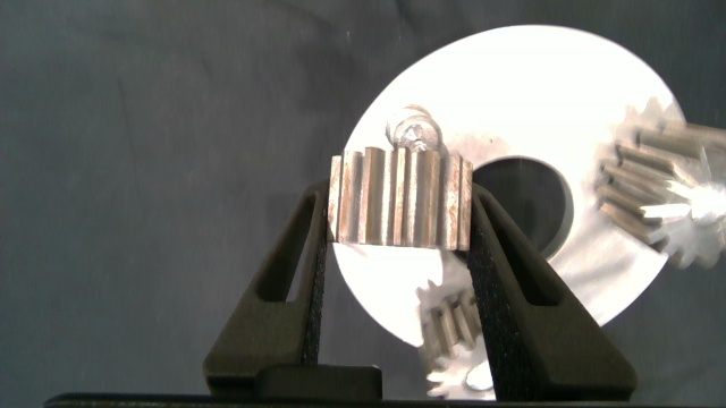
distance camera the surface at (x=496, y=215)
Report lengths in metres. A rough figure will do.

0.10

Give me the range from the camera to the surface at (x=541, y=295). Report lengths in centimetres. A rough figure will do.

8

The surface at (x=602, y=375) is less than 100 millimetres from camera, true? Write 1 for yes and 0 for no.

1

